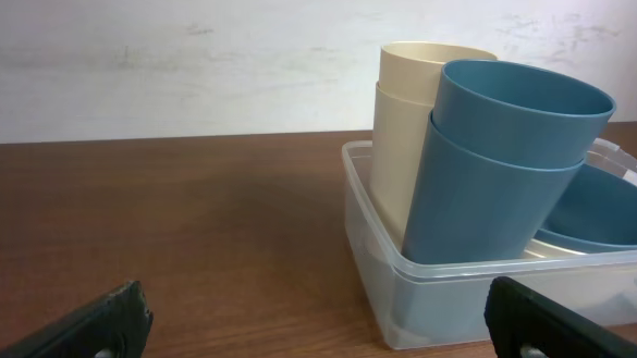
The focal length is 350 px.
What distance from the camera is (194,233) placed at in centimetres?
38.9

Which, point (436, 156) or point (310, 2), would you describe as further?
point (310, 2)

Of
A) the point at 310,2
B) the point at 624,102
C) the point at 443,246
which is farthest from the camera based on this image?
the point at 624,102

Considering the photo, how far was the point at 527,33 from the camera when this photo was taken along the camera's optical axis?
2.067 ft

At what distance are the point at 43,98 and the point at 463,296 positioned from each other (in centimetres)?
62.5

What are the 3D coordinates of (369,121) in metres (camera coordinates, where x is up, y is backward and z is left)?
(0.108, -0.658, -0.095)

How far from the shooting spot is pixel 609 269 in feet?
0.79

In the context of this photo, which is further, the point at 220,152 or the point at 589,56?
the point at 589,56

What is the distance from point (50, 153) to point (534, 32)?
835 millimetres

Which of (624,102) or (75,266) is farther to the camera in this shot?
(624,102)

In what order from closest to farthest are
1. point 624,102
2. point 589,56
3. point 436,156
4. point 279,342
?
1. point 436,156
2. point 279,342
3. point 589,56
4. point 624,102

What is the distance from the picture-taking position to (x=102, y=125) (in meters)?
0.57

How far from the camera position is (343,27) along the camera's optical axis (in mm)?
563

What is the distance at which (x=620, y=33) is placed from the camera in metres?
0.67

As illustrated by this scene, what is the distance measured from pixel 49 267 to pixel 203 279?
0.485 ft

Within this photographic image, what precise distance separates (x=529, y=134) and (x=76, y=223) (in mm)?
439

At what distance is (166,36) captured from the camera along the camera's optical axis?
0.52m

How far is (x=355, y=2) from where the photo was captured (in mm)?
547

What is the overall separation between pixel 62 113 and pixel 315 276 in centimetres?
48.7

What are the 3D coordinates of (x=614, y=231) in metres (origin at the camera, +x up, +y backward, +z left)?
(-0.050, -0.331, -0.282)

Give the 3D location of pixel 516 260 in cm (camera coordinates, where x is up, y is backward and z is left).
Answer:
(-5.3, -22.7, -12.8)

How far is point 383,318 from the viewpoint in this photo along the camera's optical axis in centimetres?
28.0

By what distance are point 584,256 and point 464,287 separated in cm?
8.5
